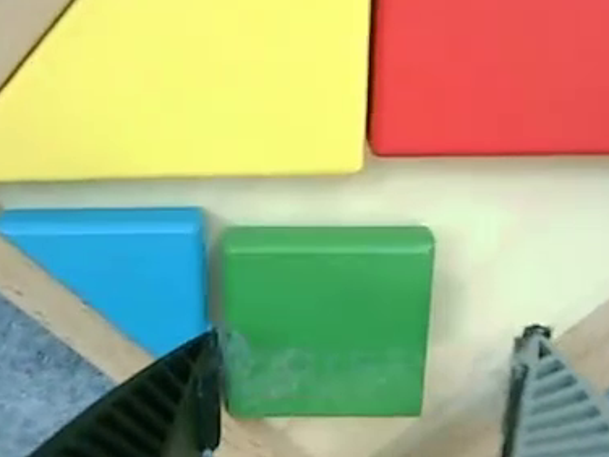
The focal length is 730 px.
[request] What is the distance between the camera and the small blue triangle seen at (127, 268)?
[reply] 122 mm
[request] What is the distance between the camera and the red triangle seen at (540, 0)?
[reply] 105 mm
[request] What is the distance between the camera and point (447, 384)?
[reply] 139 mm
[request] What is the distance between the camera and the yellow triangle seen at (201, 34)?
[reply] 107 mm
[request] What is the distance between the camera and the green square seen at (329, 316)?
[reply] 124 mm
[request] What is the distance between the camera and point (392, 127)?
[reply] 112 mm
